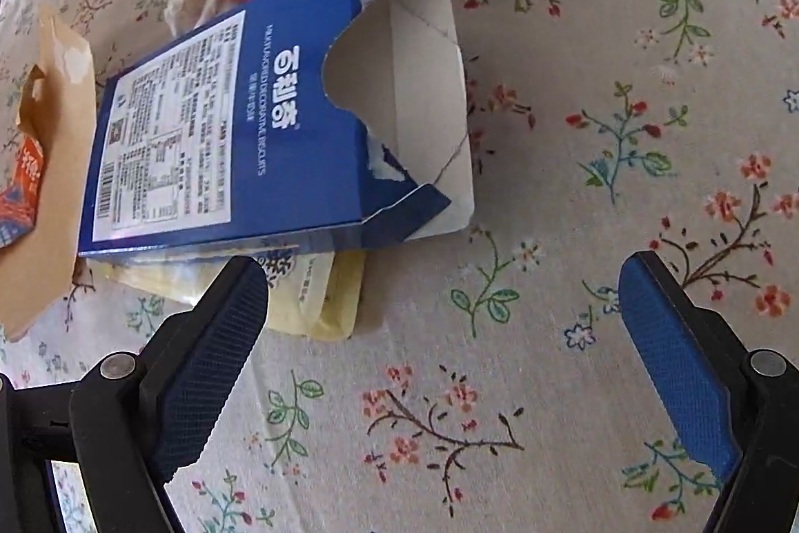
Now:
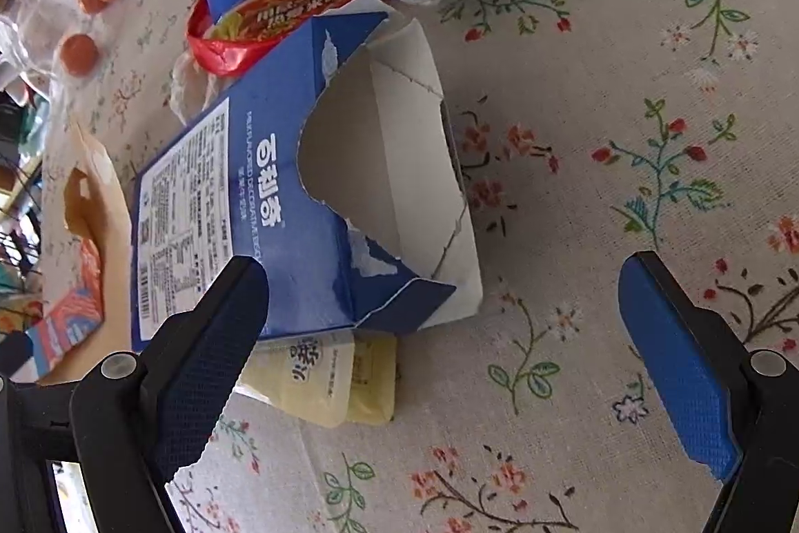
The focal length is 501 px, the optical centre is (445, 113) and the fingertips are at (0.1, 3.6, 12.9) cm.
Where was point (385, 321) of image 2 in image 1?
[381, 226]
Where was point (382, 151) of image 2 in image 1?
[392, 79]
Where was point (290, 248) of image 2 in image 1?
[303, 148]
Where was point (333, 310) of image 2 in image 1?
[341, 205]
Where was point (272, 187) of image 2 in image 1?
[290, 93]
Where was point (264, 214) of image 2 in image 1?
[276, 116]
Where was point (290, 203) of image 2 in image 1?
[308, 108]
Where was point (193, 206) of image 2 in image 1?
[186, 107]
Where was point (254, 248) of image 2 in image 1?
[258, 149]
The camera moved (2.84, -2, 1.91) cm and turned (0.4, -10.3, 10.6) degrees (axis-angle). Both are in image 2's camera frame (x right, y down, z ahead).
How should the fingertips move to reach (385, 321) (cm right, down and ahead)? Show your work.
Match in image 1: (381, 226)
Lens distortion: small
Corrected for the turn = (381, 226) rotated by (-0.4, 10.3, -10.6) degrees = (493, 231)
Disparity in x = 493 - 385 = 108 px
Pixels from centre = 493 - 445 = 48 px
Depth = (focal length * move right - pixels from centre * move ahead) / disparity = (501 * 2.84 - 48 * 1.91) / 108 = (1422.84 - 91.68) / 108 = 1331.16 / 108 = 12.3 cm
Right of the camera ~ -1.6 cm
Down from the camera ~ 5.5 cm
From the fingertips = (right, down, depth) - fingertips = (-1.6, 5.5, 12.3) - (0.1, 3.6, 12.9) = (-1.7, 1.9, -0.6) cm
If I closed now, would that point be between the fingertips? maybe
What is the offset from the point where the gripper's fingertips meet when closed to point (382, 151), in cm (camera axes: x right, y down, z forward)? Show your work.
Match in image 1: (392, 79)
Lens distortion: small
Corrected for the turn = (392, 79) rotated by (-0.4, 10.3, -10.6) degrees = (477, 85)
Disparity in x = 477 - 382 = 95 px
Pixels from centre = 477 - 445 = 32 px
Depth = (focal length * move right - pixels from centre * move ahead) / disparity = (501 * 2.84 - 32 * 1.91) / 95 = (1422.84 - 61.12) / 95 = 1361.72 / 95 = 14.3 cm
Right of the camera = (x - centre x) * depth / focal length = (382 - 445) * 14.3 / 501 = -1.8 cm
Down from the camera = (y - centre y) * depth / focal length = (151 - 113) * 14.3 / 501 = 1.1 cm
From the fingertips = (right, down, depth) - fingertips = (-1.8, 1.1, 14.3) - (0.1, 3.6, 12.9) = (-1.9, -2.5, 1.4) cm
If I closed now, would that point be between the fingertips? no
